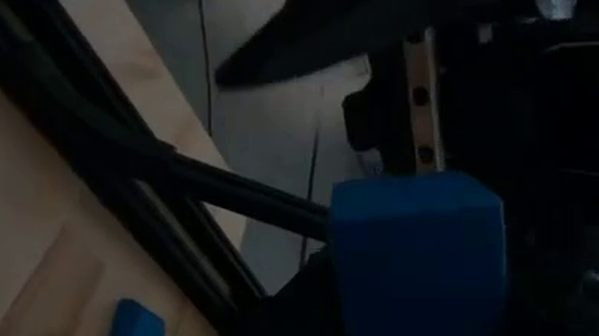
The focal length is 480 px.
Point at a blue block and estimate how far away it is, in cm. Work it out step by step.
Location: (419, 257)
Opposite edges: (339, 277), (504, 267)
Span in pixels = sqrt((504 - 339)**2 + (277 - 267)**2) = 165 px
Actual span ~ 2.8 cm
Depth = focal length * actual span / span in pixels = 480 * 2.8 / 165 = 8.1 cm
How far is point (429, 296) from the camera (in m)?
0.08
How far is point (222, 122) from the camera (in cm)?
203.3
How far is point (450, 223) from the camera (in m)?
0.08
